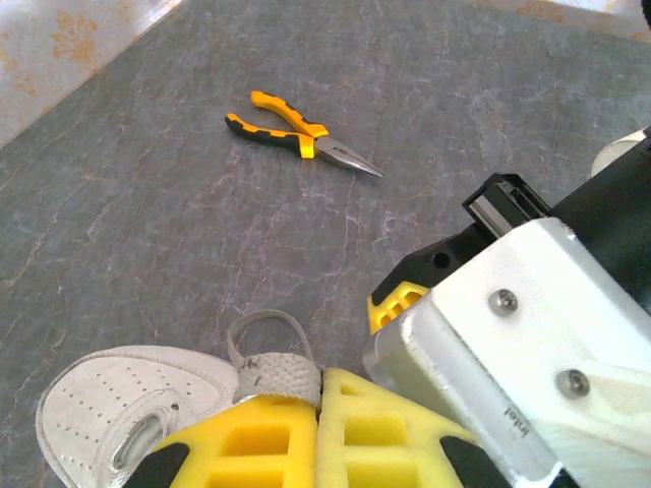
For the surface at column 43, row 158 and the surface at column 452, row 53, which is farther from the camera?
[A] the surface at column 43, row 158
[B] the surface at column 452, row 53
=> B
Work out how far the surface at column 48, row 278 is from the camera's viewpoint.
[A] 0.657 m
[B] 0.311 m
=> B
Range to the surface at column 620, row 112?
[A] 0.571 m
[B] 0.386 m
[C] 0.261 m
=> B
